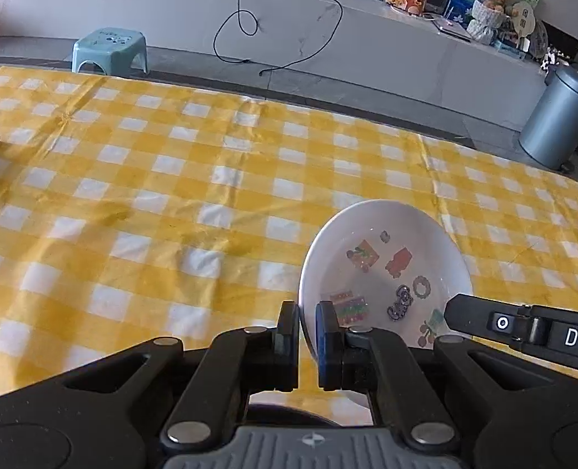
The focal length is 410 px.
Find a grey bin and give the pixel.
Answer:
(561,115)

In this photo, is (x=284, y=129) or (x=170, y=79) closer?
(x=284, y=129)

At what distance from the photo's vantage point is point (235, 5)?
51.13 inches

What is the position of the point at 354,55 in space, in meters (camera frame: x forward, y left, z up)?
(1.428, -0.240, 0.663)

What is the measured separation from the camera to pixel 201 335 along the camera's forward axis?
291mm

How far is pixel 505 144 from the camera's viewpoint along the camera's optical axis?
1492 mm

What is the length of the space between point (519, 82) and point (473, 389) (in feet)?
5.80

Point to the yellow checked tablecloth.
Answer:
[144, 176]

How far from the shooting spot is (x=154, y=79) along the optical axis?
4.168ft

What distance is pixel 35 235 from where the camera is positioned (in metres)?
0.31

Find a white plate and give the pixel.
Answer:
(385,265)

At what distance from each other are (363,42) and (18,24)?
4.668 feet

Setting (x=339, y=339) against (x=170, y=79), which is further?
(x=170, y=79)

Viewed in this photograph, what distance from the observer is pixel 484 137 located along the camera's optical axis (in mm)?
1488

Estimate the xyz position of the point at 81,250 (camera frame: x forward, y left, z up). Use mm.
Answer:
(314, 171, -14)

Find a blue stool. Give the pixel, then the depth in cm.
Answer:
(110, 50), 106.9 cm

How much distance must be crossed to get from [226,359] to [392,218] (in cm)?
12.0

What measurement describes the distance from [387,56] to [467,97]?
38.9 centimetres

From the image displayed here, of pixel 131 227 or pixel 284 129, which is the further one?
pixel 284 129

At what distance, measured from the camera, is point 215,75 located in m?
1.36

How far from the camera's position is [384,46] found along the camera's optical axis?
4.569 feet
